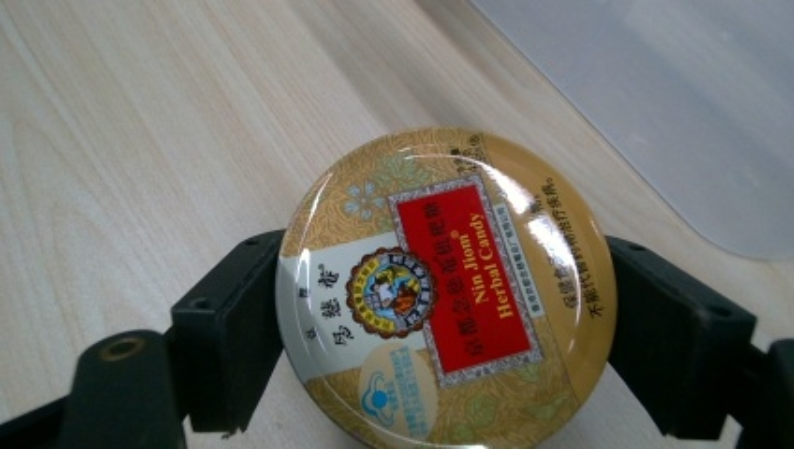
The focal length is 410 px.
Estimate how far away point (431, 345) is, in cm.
6.9
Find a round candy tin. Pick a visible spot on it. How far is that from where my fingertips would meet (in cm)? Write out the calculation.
Where the fingertips would meet: at (428, 248), depth ≈ 11.2 cm
Round candy tin: at (448, 304), depth ≈ 7.1 cm
Forward = object depth - fingertip depth = 7.1 - 11.2 = -4.1 cm
Right of the fingertips ≈ 0.0 cm
Down from the fingertips ≈ 0.7 cm
Distance = √(forward² + right² + down²) = √((-4.1)² + 0.0² + 0.7²) = 4.2 cm
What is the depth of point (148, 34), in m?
0.163
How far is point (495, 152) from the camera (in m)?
0.079
